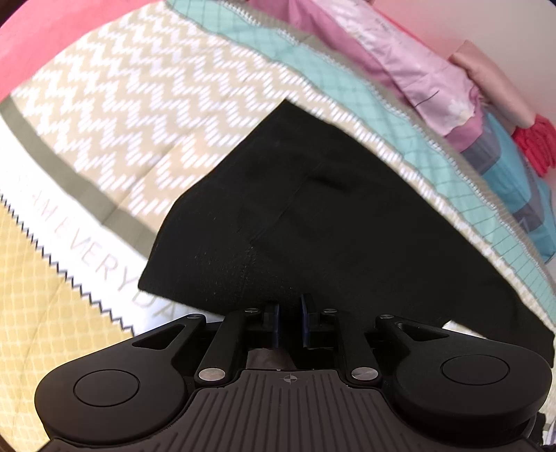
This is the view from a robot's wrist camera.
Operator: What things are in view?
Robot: Dark garment, patterned cloth, bunched colourful fabric, black gripper
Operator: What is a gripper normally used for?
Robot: Grasping and holding objects
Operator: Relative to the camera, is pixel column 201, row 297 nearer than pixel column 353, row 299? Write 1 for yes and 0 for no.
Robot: 1
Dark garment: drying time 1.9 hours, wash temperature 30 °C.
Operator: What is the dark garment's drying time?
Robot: 1.9 hours
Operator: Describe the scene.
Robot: A dark, crumpled garment lies on a patterned, multicoloured cloth with zigzags, dots and bands of colour. A black two-fingered gripper reaches in from the bottom edge. More bunched fabric in pink, blue and red is at the upper right.
